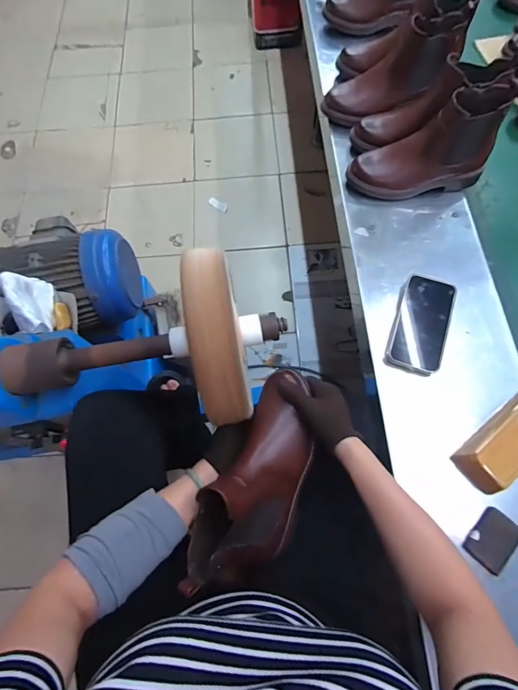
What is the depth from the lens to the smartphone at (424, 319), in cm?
58.8
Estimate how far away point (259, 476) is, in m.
0.450
